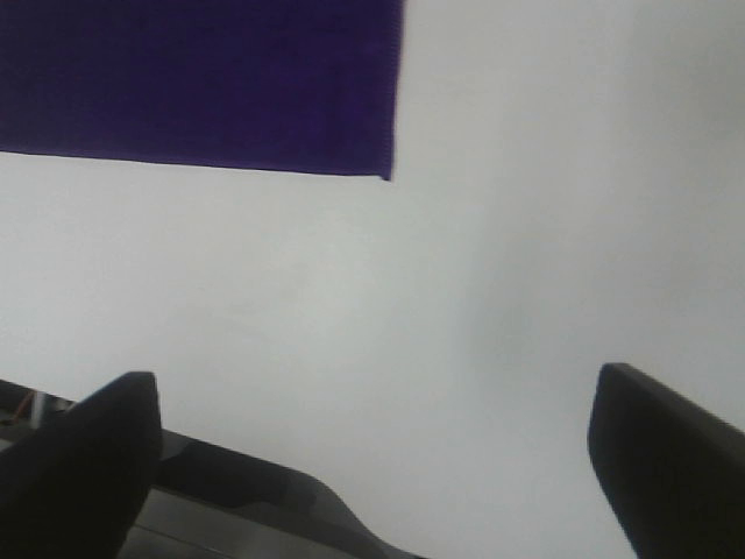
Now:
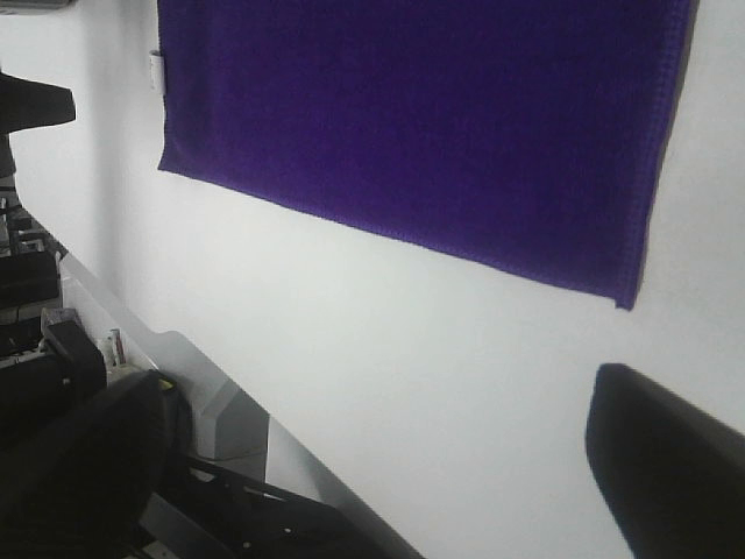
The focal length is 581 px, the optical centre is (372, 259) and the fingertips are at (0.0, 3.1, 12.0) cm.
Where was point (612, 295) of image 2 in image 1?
[379, 172]
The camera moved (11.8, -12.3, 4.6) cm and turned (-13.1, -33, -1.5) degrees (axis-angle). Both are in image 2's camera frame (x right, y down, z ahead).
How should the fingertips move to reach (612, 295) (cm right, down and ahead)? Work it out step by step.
In image 1: (379, 172)
Lens distortion: small
With the camera's turn undone = (379, 172) rotated by (13.1, 33, 1.5) degrees = (782, -5)
Shift in y = -5 - 295 = -300 px
Pixels from centre = -5 - 259 = -264 px
Depth = (focal length * move down - pixels from centre * move ahead) / shift = (581 * (-12.3) - (-264) * 4.6) / (-300) = (-7146.3 - (-1214.4)) / (-300) = -5931.9 / (-300) = 19.8 cm
Right of the camera = (x - centre x) * depth / focal length = (612 - 372) * 19.8 / 581 = 8.2 cm
Down from the camera = (y - centre y) * depth / focal length = (295 - 259) * 19.8 / 581 = 1.2 cm
Offset = (right, down, depth) - fingertips = (8.2, 1.2, 19.8) - (0.0, 3.1, 12.0) = (8.2, -1.9, 7.8) cm
Between the fingers? no
